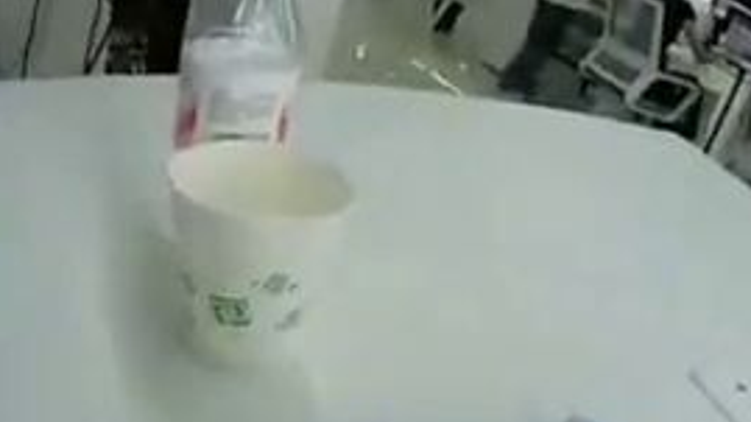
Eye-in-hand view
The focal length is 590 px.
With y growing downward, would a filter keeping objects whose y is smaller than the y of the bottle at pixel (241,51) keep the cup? No
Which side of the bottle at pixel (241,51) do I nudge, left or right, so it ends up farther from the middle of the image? Right
